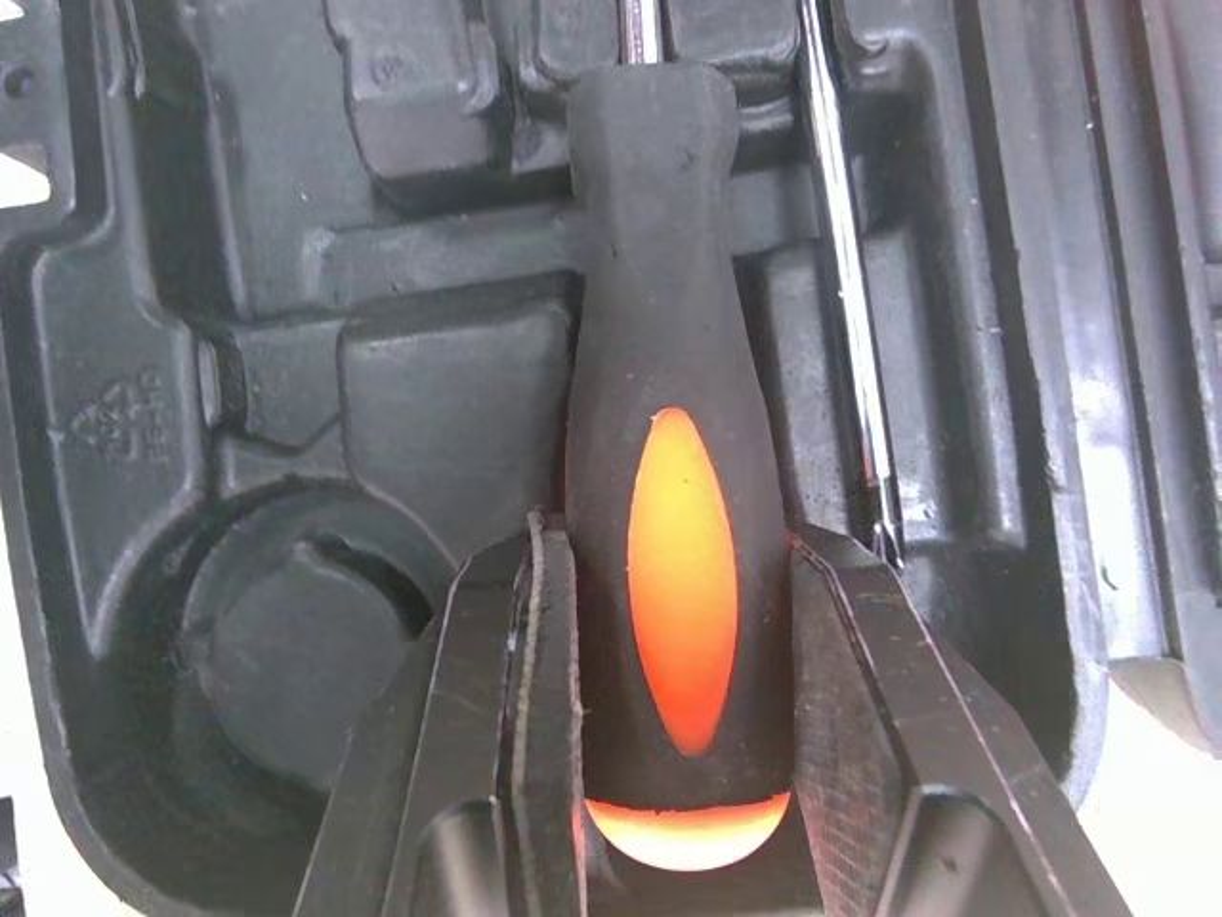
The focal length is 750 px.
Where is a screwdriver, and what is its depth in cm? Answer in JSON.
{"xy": [673, 486], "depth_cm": 8.2}
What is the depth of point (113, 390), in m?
0.103
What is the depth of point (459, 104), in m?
0.107
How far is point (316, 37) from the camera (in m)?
0.117
